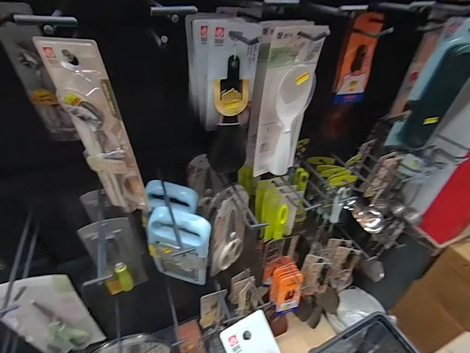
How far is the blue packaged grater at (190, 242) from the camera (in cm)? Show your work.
Edge pixels: (178, 209), (179, 279)
True span across the line of sight ≈ 15.7 cm
Span in pixels = √((179 − 178)² + (279 − 209)²) = 70 px
Focal length ≈ 260 px
Distance from the camera = focal length × true span / span in pixels = 260 × 15.7 / 70 = 58.3 cm
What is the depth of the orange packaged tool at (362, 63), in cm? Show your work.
Edge pixels: (369, 11), (344, 103)
True span across the line of sight ≈ 20.2 cm
Span in pixels = √((369 − 344)² + (103 − 11)²) = 95 px
Distance from the camera = focal length × true span / span in pixels = 260 × 20.2 / 95 = 55.3 cm
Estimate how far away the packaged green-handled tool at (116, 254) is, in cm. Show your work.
Edge pixels: (91, 222), (127, 291)
True span across the line of sight ≈ 17.4 cm
Span in pixels = √((127 − 91)² + (291 − 222)²) = 78 px
Distance from the camera = focal length × true span / span in pixels = 260 × 17.4 / 78 = 58.0 cm
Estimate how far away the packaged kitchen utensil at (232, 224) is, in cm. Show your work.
Edge pixels: (232, 185), (222, 271)
True span across the line of sight ≈ 21.6 cm
Span in pixels = √((232 − 222)² + (271 − 185)²) = 87 px
Distance from the camera = focal length × true span / span in pixels = 260 × 21.6 / 87 = 64.6 cm
